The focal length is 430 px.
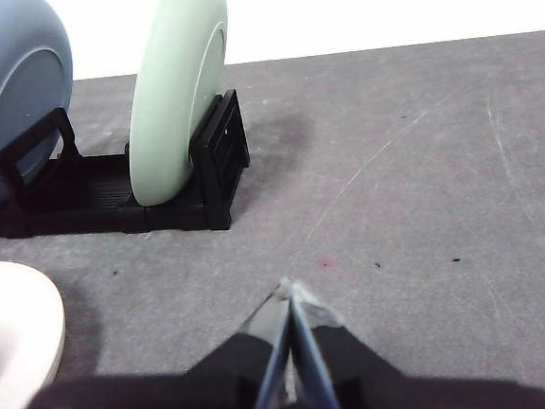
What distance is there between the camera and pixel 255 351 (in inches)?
3.42

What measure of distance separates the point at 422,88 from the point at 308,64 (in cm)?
21.4

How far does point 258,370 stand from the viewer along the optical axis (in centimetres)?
8.0

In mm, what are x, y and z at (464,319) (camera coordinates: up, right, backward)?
(-69, 114, -249)

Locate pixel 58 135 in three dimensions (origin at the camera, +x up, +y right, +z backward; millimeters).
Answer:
(69, -217, -446)

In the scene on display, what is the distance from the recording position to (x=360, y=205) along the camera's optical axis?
1.178 feet

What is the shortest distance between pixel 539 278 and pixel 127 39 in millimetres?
729

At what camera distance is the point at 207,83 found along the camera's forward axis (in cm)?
33.4

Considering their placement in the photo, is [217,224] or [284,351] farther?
[217,224]

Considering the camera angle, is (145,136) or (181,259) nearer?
(145,136)

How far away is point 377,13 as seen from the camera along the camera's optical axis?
2.263 feet

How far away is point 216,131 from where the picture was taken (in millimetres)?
337

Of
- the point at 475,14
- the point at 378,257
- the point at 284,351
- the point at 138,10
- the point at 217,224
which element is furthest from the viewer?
the point at 138,10

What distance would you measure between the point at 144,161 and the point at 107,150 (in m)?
0.270

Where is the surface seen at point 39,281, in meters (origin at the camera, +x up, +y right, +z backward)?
(-0.052, -0.158, -0.297)

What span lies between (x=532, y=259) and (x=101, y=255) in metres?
0.322

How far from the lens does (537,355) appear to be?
0.733 feet

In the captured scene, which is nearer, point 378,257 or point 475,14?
point 378,257

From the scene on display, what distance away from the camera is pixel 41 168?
42.7cm

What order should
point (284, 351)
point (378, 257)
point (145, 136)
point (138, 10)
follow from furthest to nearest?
point (138, 10)
point (378, 257)
point (145, 136)
point (284, 351)

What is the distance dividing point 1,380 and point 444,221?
0.314 metres

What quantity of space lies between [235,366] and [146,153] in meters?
0.227

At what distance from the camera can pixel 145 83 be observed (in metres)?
0.263
